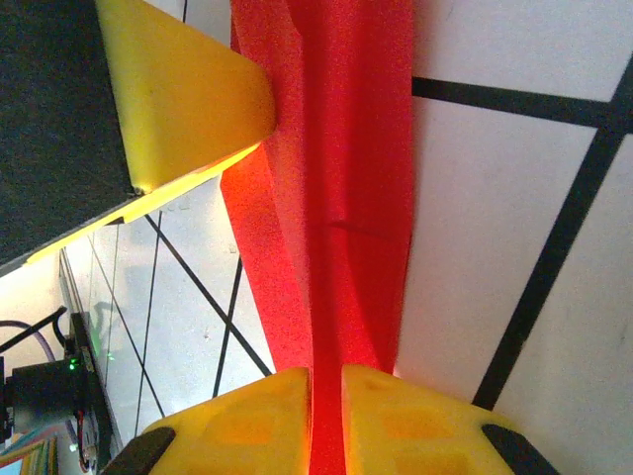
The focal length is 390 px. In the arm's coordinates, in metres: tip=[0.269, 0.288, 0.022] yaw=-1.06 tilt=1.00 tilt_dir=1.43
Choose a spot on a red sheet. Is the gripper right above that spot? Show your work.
Red sheet: at (319, 202)
Going straight down, the gripper lands at: (342, 381)
Error right in the picture ≈ -0.002 m
Error up in the picture ≈ 0.045 m
Picture right, in the arm's axes = (cos(yaw), sin(yaw)) = (cos(-1.06), sin(-1.06)) = (0.489, -0.872)
Picture up, in the arm's axes = (-sin(yaw), cos(yaw)) = (0.872, 0.489)
Move = error right * picture right + error up * picture up = -0.002 * (0.489, -0.872) + 0.045 * (0.872, 0.489) = (0.038, 0.024) m
Goal = tip + move = (0.269, 0.288) + (0.038, 0.024) = (0.307, 0.312) m
Length of the move = sqrt(0.038^2 + 0.024^2) = 0.045 m
Lined up (within 0.02 m)? 0.045 >= 0.02, so no
